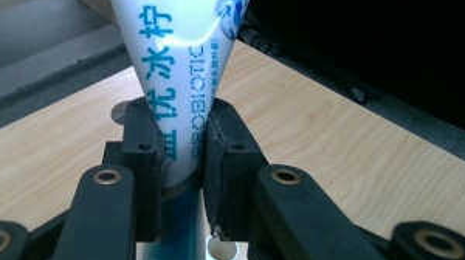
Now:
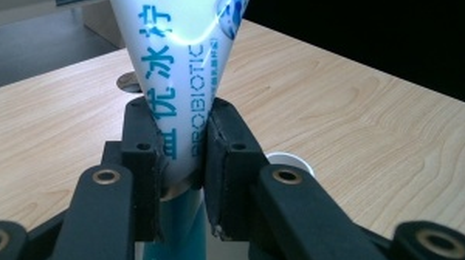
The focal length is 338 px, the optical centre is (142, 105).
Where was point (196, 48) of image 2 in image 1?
moved
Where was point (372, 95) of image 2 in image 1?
[324, 120]
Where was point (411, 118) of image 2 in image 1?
[351, 144]
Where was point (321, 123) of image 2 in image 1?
[278, 151]
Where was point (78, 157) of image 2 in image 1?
hidden
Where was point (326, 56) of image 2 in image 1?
[292, 77]
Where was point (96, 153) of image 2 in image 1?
hidden
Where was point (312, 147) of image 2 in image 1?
hidden
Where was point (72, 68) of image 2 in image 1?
[71, 99]
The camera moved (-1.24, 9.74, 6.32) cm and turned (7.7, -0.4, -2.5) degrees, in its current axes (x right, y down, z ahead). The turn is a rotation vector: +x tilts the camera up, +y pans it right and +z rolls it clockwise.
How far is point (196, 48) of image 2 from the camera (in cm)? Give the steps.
Match in image 1: it moved, so can't triangulate
Depth ≈ 8.5 cm
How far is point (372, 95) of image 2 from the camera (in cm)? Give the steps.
Match in image 1: (324, 120)
Lens distortion: small
Without the rotation = (324, 120) rotated by (-7.7, 0.4, 2.5) degrees = (328, 174)
Disparity in y = 174 − 95 = 79 px
Pixels from centre = 174 − 105 = 69 px
Depth = (focal length × move down − pixels from centre × move ahead) / disparity = (338 × 9.74 − 69 × 6.32) / 79 = (3292.12 − 436.08) / 79 = 2856.04 / 79 = 36.2 cm
